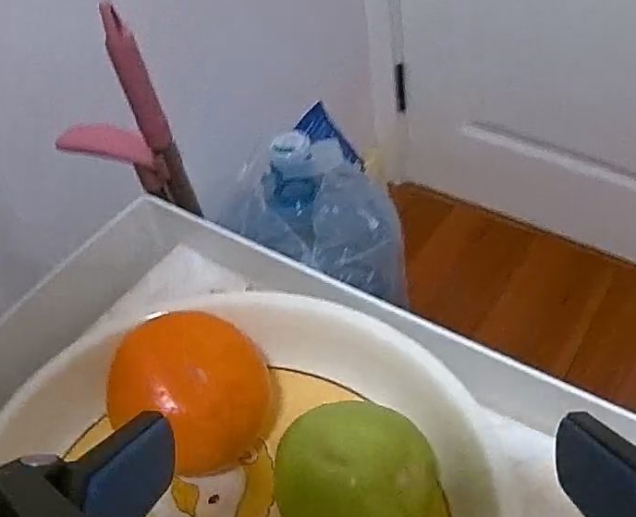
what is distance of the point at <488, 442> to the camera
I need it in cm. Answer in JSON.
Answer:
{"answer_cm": 22.2}
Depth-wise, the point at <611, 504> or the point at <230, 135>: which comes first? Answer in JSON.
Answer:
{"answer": "point at <611, 504>"}
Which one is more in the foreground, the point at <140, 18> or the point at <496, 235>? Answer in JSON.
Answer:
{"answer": "point at <140, 18>"}
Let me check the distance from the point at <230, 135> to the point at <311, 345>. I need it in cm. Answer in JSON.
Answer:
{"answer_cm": 86.3}
